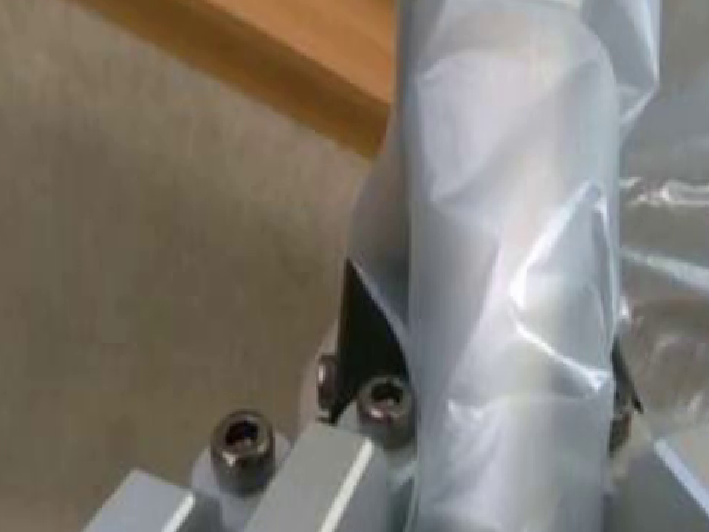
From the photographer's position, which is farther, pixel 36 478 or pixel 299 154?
pixel 299 154

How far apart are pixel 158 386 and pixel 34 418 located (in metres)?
0.062

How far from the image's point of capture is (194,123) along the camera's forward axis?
0.448 metres

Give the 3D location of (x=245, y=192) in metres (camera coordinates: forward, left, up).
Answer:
(0.452, 0.067, 0.035)

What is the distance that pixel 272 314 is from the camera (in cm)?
44.1

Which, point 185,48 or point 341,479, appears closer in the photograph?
point 341,479

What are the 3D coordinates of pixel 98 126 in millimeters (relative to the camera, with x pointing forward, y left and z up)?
(420, 147, 61)

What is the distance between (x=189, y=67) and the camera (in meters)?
0.455

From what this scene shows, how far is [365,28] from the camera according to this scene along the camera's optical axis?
17.53 inches

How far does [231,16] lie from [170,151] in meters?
0.074

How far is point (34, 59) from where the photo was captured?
1.355 feet

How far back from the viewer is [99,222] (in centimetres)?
40.7

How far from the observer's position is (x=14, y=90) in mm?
404

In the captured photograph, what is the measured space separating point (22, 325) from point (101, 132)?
0.309ft

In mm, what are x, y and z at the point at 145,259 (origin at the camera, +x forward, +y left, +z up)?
(413, 117, 3)

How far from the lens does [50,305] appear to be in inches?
15.17

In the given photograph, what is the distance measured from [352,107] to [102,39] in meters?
0.154

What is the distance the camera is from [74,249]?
1.303ft

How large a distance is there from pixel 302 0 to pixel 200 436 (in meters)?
0.197

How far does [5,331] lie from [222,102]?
6.43 inches

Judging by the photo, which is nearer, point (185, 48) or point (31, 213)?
point (31, 213)

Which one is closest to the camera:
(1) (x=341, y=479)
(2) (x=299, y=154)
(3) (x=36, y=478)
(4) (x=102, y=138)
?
(1) (x=341, y=479)

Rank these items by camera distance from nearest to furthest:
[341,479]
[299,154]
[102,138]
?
[341,479]
[102,138]
[299,154]
